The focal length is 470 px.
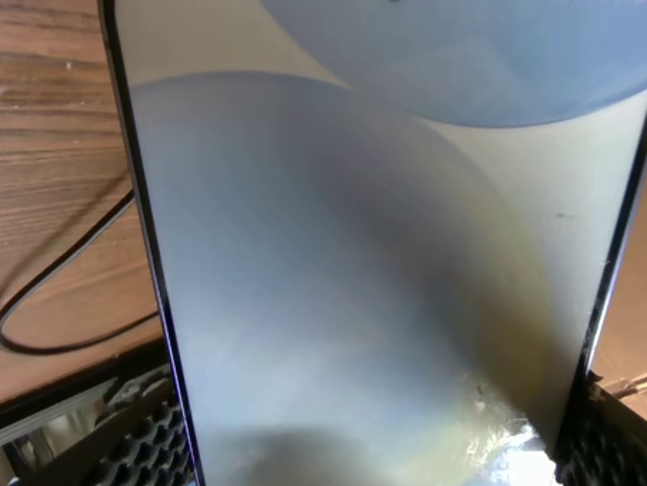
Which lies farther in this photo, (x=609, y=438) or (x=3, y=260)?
(x=3, y=260)

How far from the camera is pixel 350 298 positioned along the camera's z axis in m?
0.08

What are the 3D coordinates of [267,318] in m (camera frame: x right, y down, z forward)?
(-0.009, 0.013, 0.079)

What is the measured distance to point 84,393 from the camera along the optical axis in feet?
1.43

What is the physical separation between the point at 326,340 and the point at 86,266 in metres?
0.23

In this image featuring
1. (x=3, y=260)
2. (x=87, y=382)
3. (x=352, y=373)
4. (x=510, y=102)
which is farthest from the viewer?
(x=87, y=382)

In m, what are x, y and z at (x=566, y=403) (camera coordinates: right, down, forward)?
(0.044, 0.029, 0.081)

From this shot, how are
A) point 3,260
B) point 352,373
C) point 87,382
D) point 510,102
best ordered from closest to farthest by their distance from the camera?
point 510,102 → point 352,373 → point 3,260 → point 87,382

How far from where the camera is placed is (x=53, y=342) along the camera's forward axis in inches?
13.23

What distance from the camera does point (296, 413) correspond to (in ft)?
0.29

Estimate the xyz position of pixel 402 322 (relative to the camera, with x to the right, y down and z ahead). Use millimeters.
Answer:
(13, 13, 77)

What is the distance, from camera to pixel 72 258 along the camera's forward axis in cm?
24.6

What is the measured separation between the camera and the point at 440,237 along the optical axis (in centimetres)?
7.1

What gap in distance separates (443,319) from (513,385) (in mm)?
19

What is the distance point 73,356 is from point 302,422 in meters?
0.36

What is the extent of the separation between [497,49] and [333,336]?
5.1 centimetres

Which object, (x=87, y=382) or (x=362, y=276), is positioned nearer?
(x=362, y=276)

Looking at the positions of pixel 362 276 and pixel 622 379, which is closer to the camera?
pixel 362 276

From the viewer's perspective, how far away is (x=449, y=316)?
0.08 metres

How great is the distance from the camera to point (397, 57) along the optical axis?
6.1 cm

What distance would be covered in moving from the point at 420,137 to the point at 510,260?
0.96 inches

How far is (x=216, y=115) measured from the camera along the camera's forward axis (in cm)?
6.6
